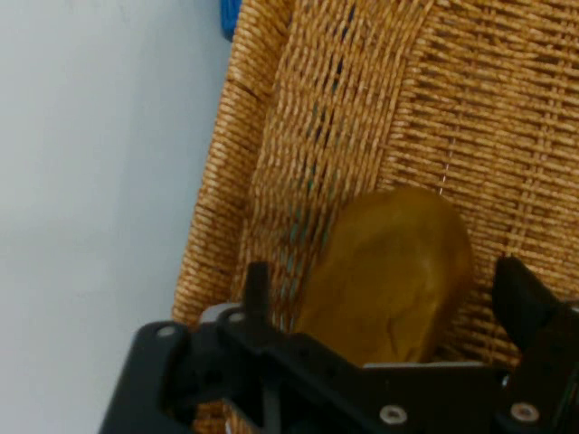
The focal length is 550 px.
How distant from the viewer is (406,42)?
235 mm

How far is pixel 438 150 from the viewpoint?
0.231 m

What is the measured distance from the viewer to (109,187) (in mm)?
310

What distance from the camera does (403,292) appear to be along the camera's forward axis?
183mm

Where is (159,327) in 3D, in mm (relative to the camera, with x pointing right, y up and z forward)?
(-32, -28, 136)

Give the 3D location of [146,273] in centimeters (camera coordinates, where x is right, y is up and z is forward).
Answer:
(-8.0, -3.2, 30.7)

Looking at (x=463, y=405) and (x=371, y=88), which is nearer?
(x=463, y=405)

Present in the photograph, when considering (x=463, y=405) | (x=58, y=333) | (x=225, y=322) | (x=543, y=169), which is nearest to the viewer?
(x=463, y=405)

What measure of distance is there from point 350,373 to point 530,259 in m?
0.134

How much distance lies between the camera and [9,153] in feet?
0.996

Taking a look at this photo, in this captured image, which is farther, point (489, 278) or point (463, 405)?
point (489, 278)

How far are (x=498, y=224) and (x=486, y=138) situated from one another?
35 mm

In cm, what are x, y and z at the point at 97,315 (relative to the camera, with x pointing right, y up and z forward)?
(-10.6, -5.4, 30.2)

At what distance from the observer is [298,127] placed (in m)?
0.221

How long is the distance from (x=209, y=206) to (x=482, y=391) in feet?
0.381

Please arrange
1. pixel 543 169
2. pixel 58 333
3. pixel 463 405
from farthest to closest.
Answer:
1. pixel 58 333
2. pixel 543 169
3. pixel 463 405

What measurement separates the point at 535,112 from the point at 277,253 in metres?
0.116

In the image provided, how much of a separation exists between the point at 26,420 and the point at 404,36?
0.274m

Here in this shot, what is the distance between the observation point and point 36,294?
30.1 cm

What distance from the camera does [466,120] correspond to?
226mm

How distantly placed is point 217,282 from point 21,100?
0.181 metres

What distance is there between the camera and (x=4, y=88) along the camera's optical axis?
30.5 cm

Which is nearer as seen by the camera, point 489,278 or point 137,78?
point 489,278
